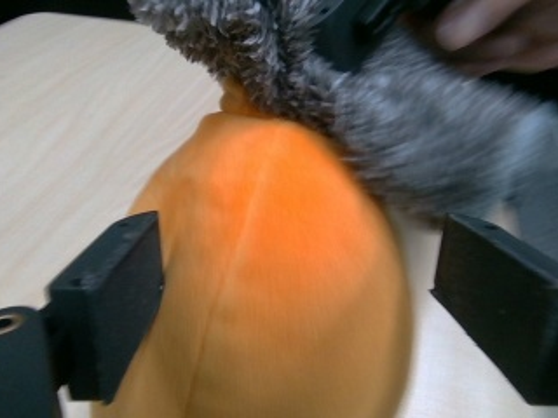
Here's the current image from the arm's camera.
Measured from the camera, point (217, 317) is 10.2 cm away.
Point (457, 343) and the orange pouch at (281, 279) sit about 13.7 cm from each other.
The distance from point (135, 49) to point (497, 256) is 46.0 cm.
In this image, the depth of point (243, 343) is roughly 10.2 cm.
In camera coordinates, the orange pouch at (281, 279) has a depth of 10.7 cm.
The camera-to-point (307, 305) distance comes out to 10.7 cm.
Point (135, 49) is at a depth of 43.6 cm.
